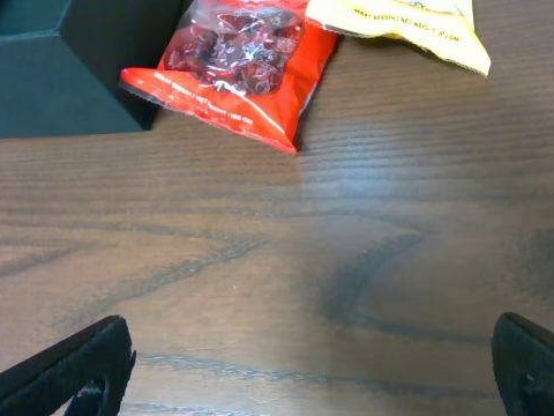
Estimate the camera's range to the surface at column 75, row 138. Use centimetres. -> It's 26.6 centimetres away.
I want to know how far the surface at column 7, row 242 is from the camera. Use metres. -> It's roughly 0.242 metres from the lens.
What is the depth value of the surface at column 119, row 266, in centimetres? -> 21.6 centimetres or so.
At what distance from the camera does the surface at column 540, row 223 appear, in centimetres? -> 17.0 centimetres or so.
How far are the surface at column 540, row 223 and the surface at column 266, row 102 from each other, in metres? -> Around 0.150 metres, point to point.
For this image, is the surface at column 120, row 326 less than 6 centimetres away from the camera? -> No
